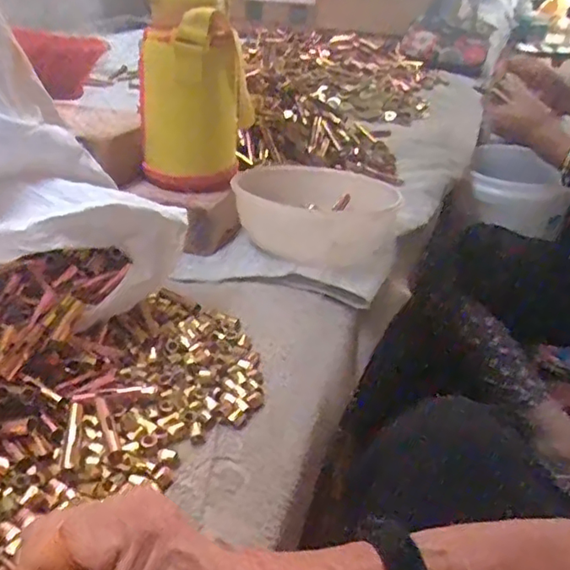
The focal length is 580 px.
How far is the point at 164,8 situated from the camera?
0.47 metres

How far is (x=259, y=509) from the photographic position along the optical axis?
1.101 ft

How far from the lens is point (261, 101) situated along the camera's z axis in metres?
0.65

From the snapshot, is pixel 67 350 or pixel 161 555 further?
pixel 67 350

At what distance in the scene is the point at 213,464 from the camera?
35.4 centimetres

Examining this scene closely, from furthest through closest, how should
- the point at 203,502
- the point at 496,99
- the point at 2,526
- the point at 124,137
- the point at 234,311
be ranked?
1. the point at 496,99
2. the point at 124,137
3. the point at 234,311
4. the point at 203,502
5. the point at 2,526

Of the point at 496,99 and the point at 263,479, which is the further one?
the point at 496,99

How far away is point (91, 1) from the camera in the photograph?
47.74 inches

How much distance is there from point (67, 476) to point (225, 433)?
0.10 meters

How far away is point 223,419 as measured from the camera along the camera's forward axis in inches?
14.85

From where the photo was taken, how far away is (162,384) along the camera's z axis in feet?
1.30

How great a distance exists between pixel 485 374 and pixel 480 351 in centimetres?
3.6

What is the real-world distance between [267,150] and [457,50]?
2.025ft

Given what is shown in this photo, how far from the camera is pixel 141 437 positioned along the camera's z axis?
0.36m

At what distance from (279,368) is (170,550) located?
0.20 metres

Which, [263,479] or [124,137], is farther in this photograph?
[124,137]

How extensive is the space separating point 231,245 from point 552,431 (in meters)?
0.62

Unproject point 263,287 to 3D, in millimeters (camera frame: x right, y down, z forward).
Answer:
(-18, 2, 488)

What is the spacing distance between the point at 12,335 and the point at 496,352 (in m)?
0.69

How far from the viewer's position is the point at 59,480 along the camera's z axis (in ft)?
1.08

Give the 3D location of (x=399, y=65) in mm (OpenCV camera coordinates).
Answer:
(209, -404, 1062)

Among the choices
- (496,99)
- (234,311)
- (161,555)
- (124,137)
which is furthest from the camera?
(496,99)

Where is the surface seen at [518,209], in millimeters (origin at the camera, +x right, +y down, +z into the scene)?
(351, -113, 868)
